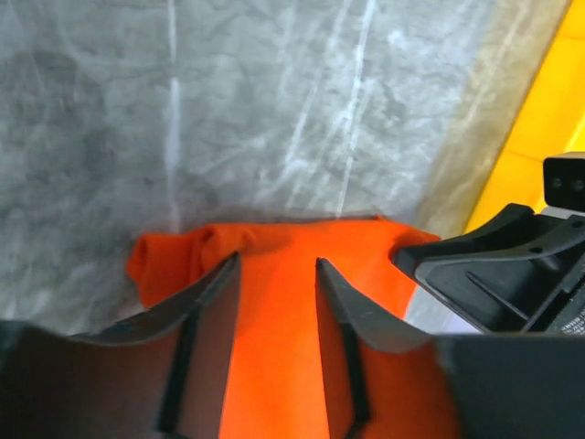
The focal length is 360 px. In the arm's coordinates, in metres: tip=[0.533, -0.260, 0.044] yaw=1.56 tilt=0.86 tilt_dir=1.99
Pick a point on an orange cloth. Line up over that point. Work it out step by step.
Orange cloth: pixel (272, 325)
Spot straight below the gripper: (251, 247)
Offset right in the picture ~ 0.007 m
Offset up in the picture ~ -0.050 m
Picture right, in the arm's axes = (cos(yaw), sin(yaw)) = (cos(1.56), sin(1.56)) = (0.011, 1.000)
Picture up, in the arm's axes = (-sin(yaw), cos(yaw)) = (-1.000, 0.011)
Move = offset right * picture right + offset up * picture up = 0.007 * (0.011, 1.000) + (-0.050) * (-1.000, 0.011) = (0.050, 0.006) m
Goal = tip + move = (0.533, -0.260) + (0.050, 0.006) = (0.583, -0.254) m
Length of the move = sqrt(0.050**2 + 0.006**2) = 0.050 m
Already lined up (within 0.02 m)? 0.050 >= 0.02, so no
